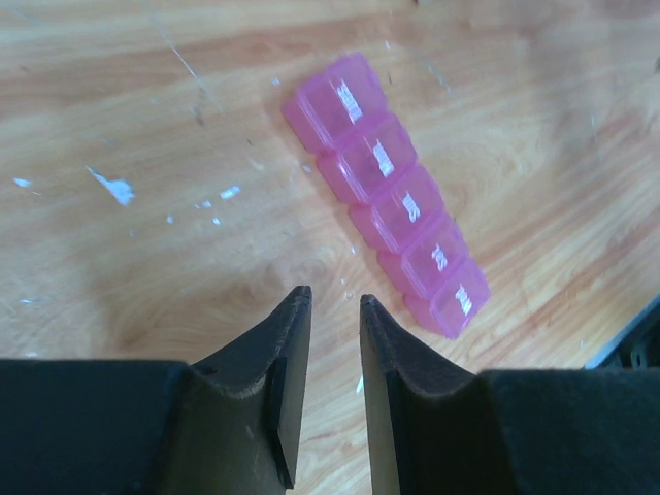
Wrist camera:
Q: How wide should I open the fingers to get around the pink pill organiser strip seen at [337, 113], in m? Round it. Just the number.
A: 0.04
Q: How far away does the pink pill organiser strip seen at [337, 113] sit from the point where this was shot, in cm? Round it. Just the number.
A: 17
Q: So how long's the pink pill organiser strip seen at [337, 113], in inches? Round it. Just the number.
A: 6
